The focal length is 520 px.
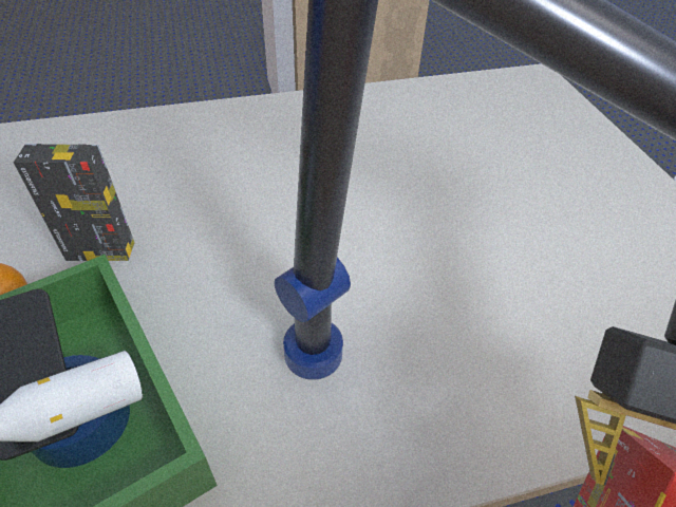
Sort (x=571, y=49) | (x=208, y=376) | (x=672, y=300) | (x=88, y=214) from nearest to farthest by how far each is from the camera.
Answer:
(x=571, y=49), (x=208, y=376), (x=88, y=214), (x=672, y=300)

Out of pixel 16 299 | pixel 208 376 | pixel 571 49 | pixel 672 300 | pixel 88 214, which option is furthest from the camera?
pixel 672 300

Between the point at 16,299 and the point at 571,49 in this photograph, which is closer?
the point at 571,49

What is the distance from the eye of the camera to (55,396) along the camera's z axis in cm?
47.2

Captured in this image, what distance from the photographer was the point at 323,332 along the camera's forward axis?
0.576 m

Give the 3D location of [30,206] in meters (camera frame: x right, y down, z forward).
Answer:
(-0.477, -0.073, 0.809)

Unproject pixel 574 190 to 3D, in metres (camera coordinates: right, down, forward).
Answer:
(0.394, -0.105, 0.870)

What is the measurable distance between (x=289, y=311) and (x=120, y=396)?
0.182 meters

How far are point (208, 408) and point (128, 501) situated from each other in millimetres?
149

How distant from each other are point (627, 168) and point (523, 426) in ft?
1.845

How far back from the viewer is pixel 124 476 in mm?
535

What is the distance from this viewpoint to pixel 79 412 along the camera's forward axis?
482 mm

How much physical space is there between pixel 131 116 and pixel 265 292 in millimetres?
508

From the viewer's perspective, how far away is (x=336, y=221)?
0.440 m

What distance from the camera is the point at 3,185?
0.841 meters

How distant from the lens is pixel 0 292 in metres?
0.623

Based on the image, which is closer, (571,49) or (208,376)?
(571,49)

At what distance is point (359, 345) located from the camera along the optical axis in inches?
25.69

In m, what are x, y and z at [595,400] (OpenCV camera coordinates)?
(0.157, 0.090, 0.318)

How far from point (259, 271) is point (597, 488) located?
19.53 inches

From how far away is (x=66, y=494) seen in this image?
0.521 m

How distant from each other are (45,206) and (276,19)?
1445 mm

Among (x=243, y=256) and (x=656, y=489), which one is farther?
(x=243, y=256)
